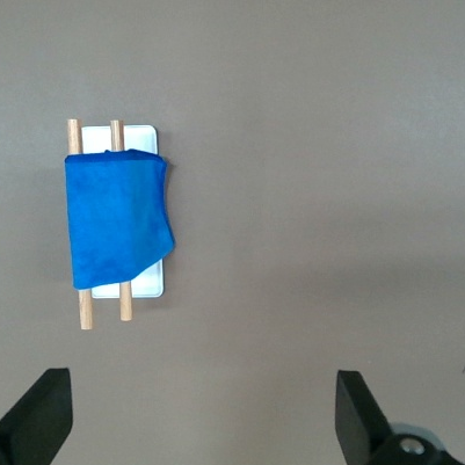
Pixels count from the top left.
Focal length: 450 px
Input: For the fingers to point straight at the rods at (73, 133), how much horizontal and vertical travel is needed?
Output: Left: 163 millimeters, up: 135 millimeters.
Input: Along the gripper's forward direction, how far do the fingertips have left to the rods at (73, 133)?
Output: 337 millimeters.
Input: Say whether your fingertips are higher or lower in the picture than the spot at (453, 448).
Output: Higher.
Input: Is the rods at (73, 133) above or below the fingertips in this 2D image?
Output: Above.
